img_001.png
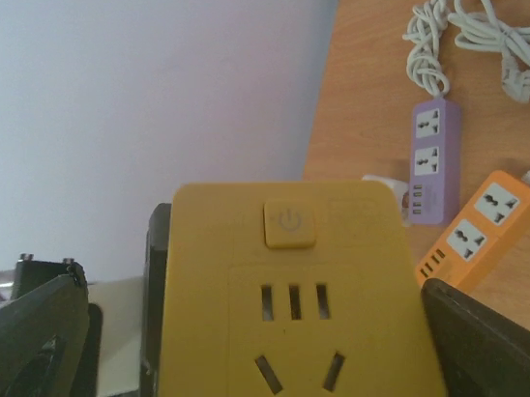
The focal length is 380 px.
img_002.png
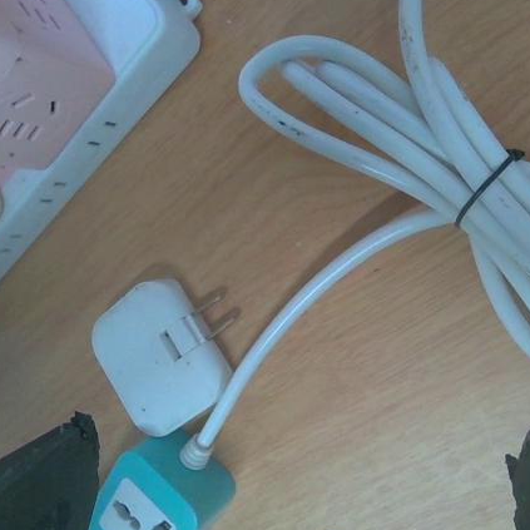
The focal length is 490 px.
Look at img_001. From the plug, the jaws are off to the left as seen in the photo.
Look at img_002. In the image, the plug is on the left.
